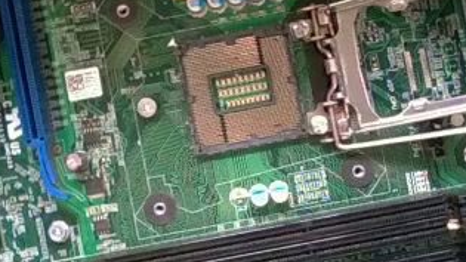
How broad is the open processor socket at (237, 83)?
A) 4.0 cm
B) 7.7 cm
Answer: A
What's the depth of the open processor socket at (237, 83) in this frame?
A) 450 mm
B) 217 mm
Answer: B
